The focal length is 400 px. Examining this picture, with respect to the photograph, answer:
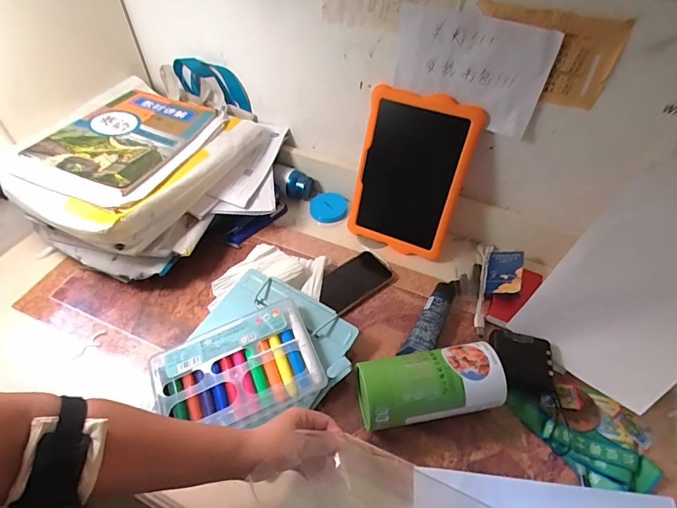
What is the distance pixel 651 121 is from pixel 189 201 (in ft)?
2.145

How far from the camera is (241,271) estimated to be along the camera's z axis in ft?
2.168

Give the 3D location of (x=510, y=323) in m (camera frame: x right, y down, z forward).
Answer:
(0.264, 0.106, 0.619)

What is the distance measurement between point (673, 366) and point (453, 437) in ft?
0.938

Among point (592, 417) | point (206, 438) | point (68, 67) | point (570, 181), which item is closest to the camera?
point (206, 438)

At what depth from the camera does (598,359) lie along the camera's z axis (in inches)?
21.88

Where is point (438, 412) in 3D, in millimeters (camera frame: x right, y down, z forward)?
(124, 196, 500)

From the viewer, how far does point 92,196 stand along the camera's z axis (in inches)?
23.32

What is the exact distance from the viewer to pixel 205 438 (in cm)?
40.5

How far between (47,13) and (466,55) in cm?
61.6

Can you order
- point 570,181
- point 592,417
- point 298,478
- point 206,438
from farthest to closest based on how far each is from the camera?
point 570,181 → point 592,417 → point 298,478 → point 206,438

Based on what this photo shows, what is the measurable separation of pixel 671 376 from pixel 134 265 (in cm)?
75.8

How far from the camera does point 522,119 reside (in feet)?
1.883

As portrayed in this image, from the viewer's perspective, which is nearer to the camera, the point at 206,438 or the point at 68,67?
the point at 206,438

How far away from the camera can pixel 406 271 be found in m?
0.707

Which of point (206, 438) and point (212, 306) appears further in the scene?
point (212, 306)

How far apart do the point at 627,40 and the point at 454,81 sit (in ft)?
0.672

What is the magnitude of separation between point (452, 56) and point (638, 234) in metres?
0.343

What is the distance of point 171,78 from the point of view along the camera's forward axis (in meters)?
0.805

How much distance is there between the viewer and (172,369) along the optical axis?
0.555 metres

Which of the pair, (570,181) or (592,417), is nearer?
(592,417)

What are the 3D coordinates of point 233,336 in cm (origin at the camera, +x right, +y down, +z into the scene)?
(-14.7, 11.5, 56.5)

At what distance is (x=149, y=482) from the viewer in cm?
38.3
